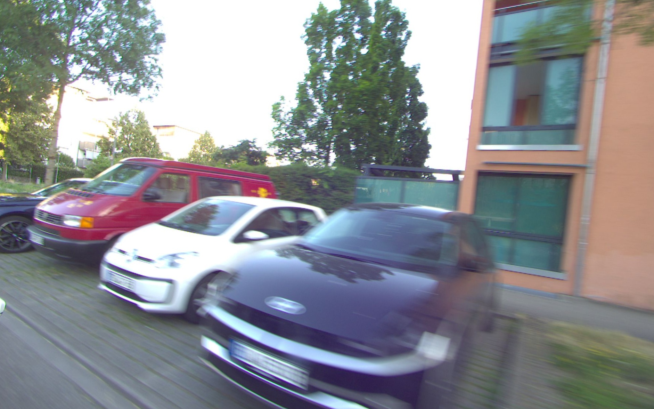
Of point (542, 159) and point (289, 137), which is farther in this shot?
point (289, 137)

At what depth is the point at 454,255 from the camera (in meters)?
2.92

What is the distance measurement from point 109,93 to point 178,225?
914 centimetres

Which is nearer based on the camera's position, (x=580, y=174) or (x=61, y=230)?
(x=61, y=230)

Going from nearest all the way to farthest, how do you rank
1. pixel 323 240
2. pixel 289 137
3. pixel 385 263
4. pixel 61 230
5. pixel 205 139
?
pixel 385 263
pixel 323 240
pixel 61 230
pixel 289 137
pixel 205 139

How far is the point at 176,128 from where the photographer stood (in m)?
72.2

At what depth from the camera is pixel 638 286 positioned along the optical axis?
7057 mm

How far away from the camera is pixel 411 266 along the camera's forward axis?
8.97 feet

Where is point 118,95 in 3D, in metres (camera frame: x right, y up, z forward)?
(-6.90, 3.45, 11.45)

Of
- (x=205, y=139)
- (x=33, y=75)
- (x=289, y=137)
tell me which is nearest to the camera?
(x=33, y=75)

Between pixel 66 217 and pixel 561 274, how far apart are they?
9.59m

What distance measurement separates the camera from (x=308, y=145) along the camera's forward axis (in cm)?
1558

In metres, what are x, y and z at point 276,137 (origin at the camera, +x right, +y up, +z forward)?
(-2.28, 2.93, 15.66)

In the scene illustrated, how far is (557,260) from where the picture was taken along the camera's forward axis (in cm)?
812

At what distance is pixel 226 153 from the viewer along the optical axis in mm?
20941

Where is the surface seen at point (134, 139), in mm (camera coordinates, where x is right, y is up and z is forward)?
(-23814, 7699, 42622)

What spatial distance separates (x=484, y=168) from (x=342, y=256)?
711 cm

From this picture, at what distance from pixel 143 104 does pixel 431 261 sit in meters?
11.5

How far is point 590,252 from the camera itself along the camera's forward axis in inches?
297

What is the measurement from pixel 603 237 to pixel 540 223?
4.03 ft

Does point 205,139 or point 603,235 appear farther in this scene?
point 205,139

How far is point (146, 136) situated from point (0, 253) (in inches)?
1723

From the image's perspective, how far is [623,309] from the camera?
6.92 metres
